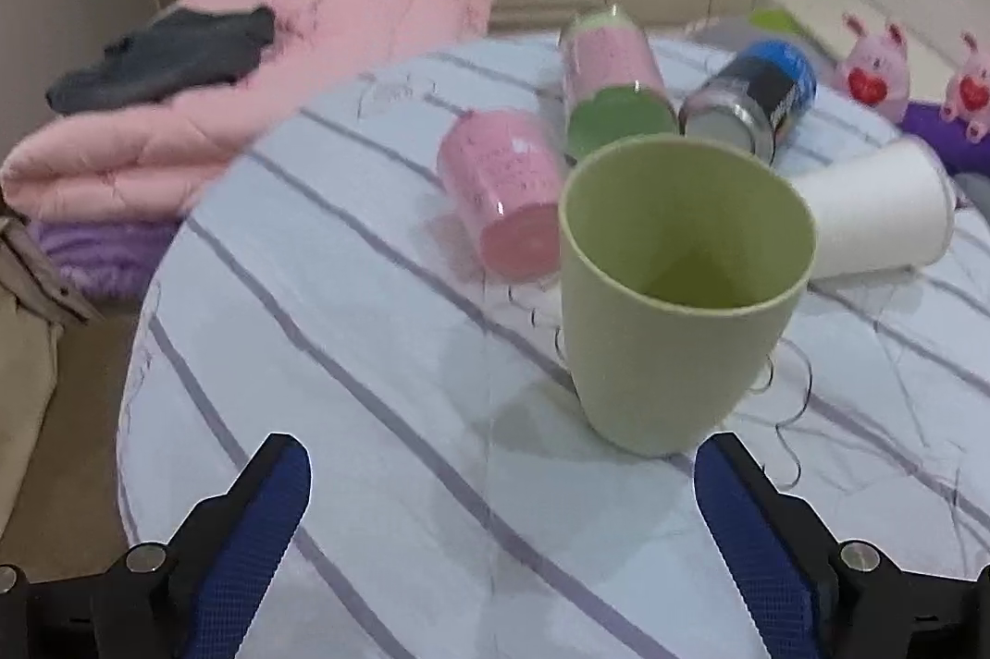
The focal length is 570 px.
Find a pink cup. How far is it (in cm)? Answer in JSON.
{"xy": [498, 164], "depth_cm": 26.2}
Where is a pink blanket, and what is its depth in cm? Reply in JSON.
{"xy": [142, 161], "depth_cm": 82.5}
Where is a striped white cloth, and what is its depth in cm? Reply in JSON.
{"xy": [502, 652], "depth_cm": 16.0}
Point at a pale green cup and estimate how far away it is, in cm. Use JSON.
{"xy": [687, 244], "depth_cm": 20.7}
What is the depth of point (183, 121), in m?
0.80
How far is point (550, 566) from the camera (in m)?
0.18
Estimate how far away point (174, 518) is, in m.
0.20
